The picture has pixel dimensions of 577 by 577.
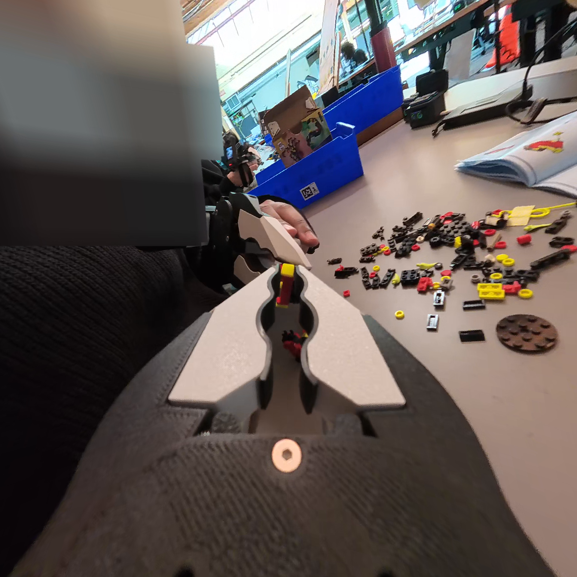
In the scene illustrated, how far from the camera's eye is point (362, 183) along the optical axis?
1.764ft

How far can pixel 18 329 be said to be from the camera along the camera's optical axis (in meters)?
0.14

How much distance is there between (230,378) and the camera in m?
0.07

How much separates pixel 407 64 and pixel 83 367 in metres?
5.37

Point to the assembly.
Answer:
[285, 285]

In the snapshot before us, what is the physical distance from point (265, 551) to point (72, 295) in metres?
0.20

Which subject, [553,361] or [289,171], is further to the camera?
[289,171]

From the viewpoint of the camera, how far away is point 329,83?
1.08m

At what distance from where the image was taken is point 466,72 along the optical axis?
264.8cm

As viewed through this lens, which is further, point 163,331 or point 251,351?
point 163,331

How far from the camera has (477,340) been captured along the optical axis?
0.619ft

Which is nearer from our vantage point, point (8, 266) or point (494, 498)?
point (494, 498)

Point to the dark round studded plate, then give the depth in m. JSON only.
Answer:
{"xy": [526, 334], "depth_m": 0.171}

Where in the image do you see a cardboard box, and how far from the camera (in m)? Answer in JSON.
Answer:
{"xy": [296, 128], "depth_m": 0.609}

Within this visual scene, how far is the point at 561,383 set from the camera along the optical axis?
14.8 centimetres

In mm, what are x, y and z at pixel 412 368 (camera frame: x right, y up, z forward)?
(37, -24, 73)

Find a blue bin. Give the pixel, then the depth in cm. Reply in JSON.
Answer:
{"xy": [312, 165], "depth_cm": 55.0}

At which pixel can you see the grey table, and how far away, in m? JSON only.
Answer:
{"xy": [505, 415], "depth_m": 0.150}

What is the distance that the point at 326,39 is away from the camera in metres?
1.12

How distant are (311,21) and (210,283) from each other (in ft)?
20.74

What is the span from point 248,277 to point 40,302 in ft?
0.47

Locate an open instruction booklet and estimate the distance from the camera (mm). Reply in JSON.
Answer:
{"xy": [530, 162], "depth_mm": 272}

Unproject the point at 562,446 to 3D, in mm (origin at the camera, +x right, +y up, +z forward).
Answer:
(147, -85, 130)
